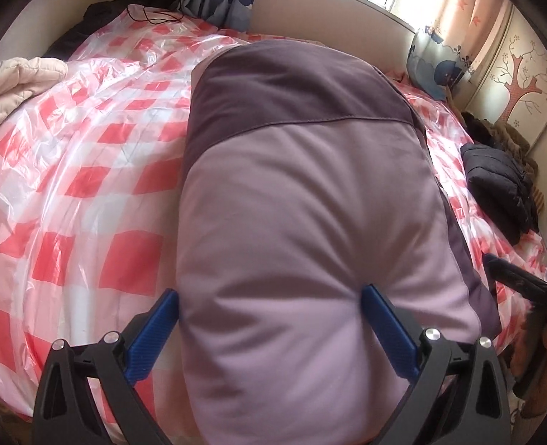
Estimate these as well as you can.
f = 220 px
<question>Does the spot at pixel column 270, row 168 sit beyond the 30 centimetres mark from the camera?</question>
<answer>no</answer>
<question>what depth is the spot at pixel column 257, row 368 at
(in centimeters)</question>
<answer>around 8.7 centimetres</answer>
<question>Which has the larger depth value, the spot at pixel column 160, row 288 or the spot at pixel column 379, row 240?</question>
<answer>the spot at pixel column 160, row 288</answer>
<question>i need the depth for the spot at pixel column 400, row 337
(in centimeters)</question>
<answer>around 7.1 centimetres</answer>
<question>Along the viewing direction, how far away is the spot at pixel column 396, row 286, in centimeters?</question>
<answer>around 11.7 centimetres</answer>
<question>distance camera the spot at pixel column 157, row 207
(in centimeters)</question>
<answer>around 20.4 centimetres</answer>
